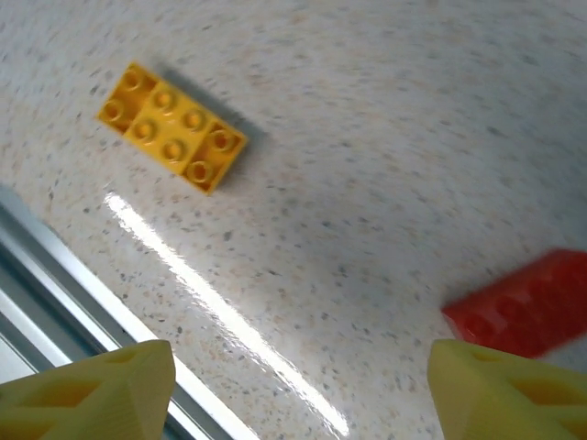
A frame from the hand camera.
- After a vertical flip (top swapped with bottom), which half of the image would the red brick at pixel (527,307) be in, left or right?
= right
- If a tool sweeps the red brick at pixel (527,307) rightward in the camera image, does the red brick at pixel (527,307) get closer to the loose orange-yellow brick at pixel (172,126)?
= no
